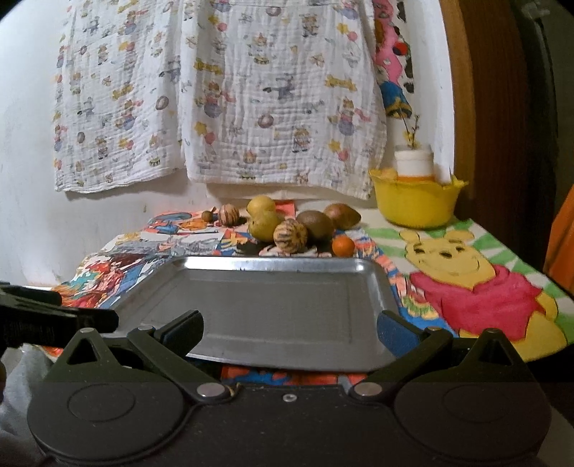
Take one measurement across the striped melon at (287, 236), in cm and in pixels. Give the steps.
Actual size ≈ 5.3 cm
Endpoints: (273, 236), (307, 236)
Size in pixels = 307 - 273 = 34 px
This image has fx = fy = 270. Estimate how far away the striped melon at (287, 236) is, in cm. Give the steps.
Distance = focal length × actual size / size in pixels = 270 × 5.3 / 34 = 42.1 cm
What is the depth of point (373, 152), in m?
0.566
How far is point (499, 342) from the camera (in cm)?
6.6
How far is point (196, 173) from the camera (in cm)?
55.3
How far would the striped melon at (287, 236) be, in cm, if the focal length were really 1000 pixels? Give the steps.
Distance = focal length × actual size / size in pixels = 1000 × 5.3 / 34 = 155.9 cm
